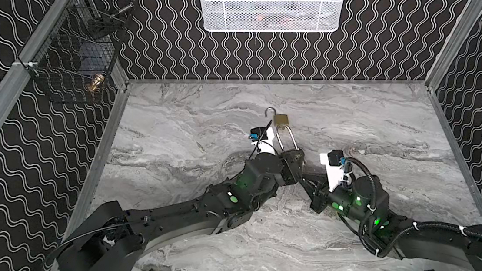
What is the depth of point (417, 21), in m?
1.076
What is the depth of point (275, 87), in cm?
121.8
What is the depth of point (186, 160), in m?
1.015
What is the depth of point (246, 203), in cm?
63.8
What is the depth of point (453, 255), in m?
0.519
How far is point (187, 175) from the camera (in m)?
0.983
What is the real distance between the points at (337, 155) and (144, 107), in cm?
74.3
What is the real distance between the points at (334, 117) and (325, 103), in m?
0.067
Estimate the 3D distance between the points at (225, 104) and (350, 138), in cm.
44.5
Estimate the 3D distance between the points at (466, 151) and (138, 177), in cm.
105.3
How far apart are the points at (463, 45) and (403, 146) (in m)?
0.408
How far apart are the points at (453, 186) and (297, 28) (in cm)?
65.8
